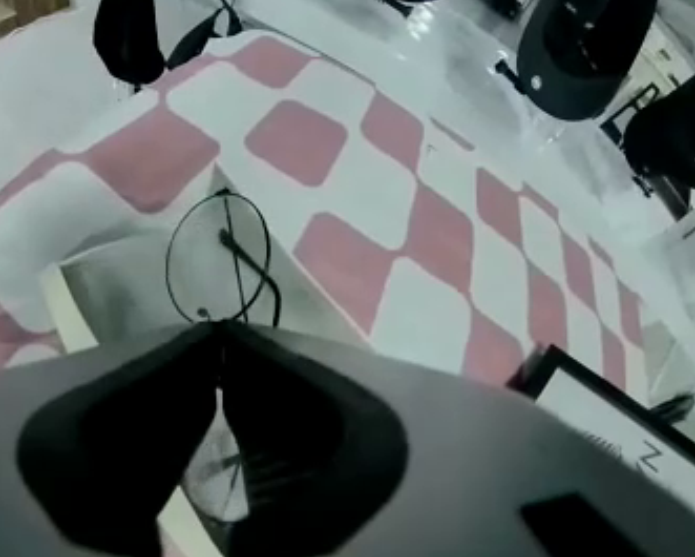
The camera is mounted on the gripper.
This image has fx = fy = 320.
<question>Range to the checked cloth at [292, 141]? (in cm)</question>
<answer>23 centimetres, roughly.</answer>
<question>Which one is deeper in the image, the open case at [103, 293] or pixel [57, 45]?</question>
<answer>I'd go with pixel [57, 45].</answer>
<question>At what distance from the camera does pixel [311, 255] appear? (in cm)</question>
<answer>Pixel [311, 255] sits about 20 centimetres away.</answer>
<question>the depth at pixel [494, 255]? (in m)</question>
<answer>Around 0.29 metres.</answer>
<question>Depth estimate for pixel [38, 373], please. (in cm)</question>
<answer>Close to 6 centimetres.</answer>
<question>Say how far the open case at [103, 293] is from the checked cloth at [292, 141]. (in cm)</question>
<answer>Estimated: 17 centimetres.</answer>
